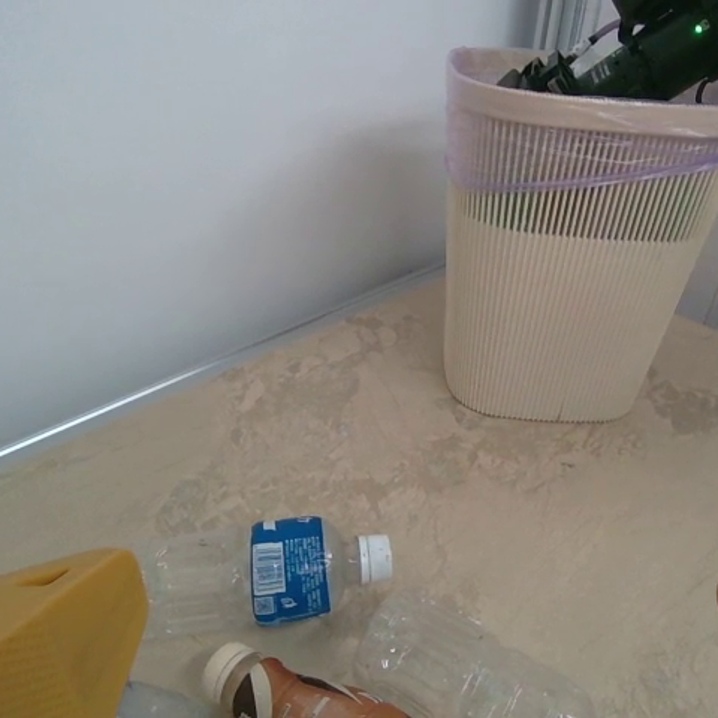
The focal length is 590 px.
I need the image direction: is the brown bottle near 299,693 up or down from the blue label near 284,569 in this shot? Down.
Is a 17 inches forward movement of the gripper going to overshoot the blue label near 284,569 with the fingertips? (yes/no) Yes.
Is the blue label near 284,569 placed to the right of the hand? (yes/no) No.
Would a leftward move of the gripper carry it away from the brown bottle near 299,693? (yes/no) No.
